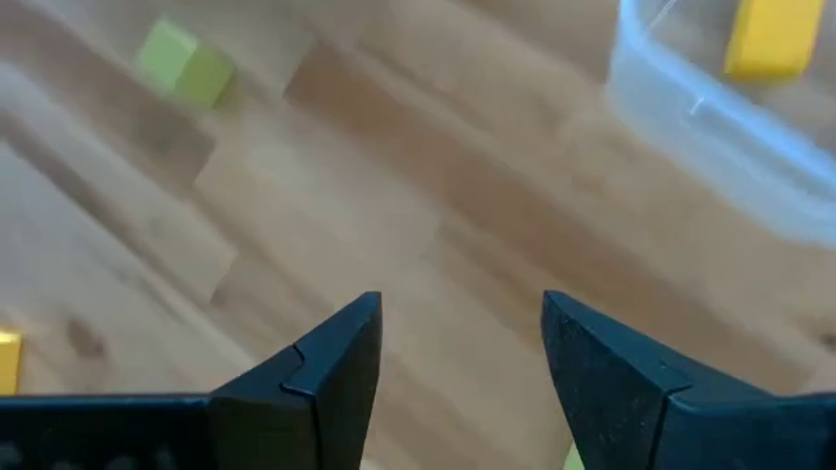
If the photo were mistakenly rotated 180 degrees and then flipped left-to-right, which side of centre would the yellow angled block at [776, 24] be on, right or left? right
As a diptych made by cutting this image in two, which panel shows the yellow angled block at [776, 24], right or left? right
